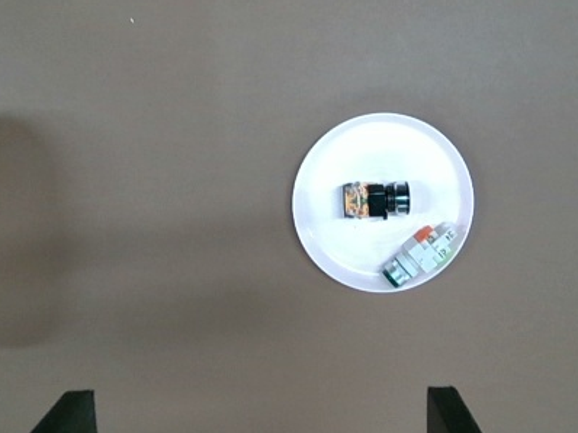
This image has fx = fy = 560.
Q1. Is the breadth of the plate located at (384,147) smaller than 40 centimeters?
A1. yes

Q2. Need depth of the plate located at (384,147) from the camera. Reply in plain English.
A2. The plate located at (384,147) is at a depth of 58.4 centimeters.

